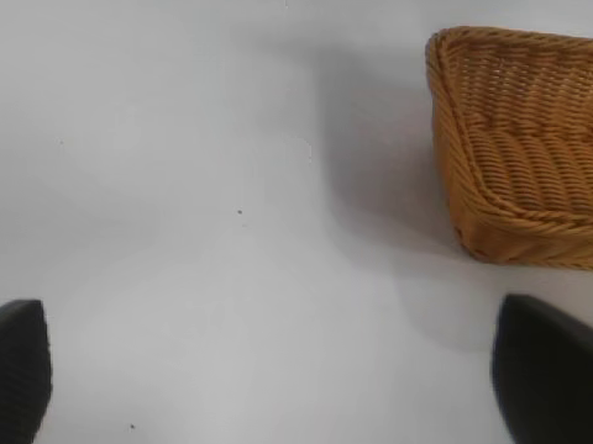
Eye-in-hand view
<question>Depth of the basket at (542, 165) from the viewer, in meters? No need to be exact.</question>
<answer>0.52 meters</answer>
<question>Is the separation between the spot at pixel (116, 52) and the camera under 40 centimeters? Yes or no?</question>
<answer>No</answer>
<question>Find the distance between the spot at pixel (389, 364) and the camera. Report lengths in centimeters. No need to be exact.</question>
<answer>41 centimeters</answer>
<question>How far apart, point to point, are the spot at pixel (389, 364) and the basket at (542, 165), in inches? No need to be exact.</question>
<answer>9 inches</answer>
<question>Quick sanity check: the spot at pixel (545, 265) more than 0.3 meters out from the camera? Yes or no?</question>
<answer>Yes</answer>
